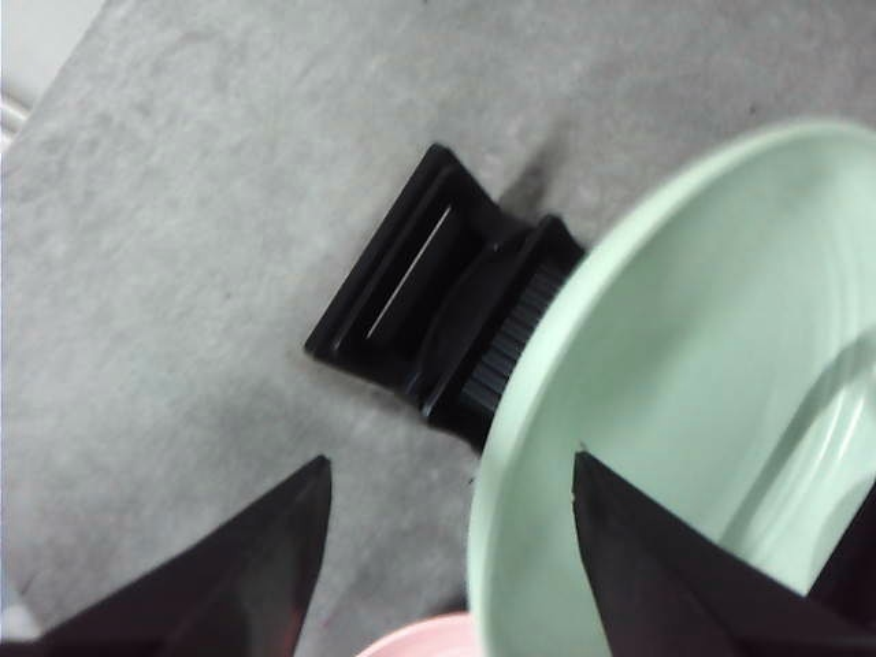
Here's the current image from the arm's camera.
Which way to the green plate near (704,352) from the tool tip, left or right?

Right

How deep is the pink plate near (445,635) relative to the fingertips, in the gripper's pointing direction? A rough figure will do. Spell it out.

Ten centimetres

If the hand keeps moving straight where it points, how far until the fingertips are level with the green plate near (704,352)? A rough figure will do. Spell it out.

Seven centimetres

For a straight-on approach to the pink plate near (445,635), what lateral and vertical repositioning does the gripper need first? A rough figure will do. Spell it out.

Zero centimetres to the left, then sixteen centimetres down

